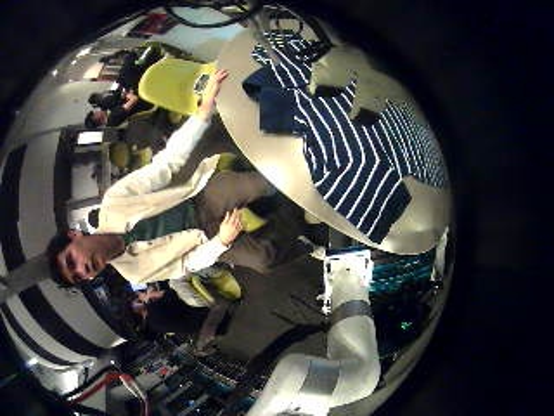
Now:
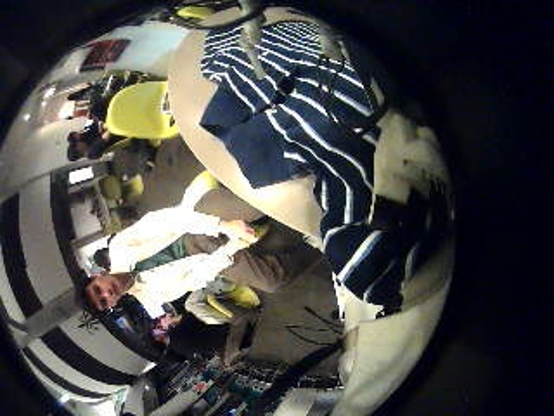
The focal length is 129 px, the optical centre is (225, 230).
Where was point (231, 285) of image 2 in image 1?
[218, 271]
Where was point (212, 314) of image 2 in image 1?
[193, 295]
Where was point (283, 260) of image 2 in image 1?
[276, 251]
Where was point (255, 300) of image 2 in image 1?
[237, 292]
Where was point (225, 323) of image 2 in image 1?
[205, 306]
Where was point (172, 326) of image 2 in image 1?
[151, 300]
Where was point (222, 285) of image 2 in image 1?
[210, 270]
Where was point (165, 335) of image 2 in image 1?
[143, 308]
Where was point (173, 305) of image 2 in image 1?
[158, 280]
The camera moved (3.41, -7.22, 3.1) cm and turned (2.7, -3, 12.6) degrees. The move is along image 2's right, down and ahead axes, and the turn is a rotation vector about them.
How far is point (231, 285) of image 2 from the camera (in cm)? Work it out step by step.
Same point in image 1: (218, 271)
Lens distortion: small
With the camera's turn undone = (218, 271) rotated by (-2.7, 3, -12.6) degrees = (235, 278)
Shift in y = 278 - 285 = -7 px, too small to triangulate
Depth by eye ≈ 131.6 cm
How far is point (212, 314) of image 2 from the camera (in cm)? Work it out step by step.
Same point in image 1: (193, 295)
Lens distortion: too large to triangulate
Depth by eye ≈ 106.4 cm
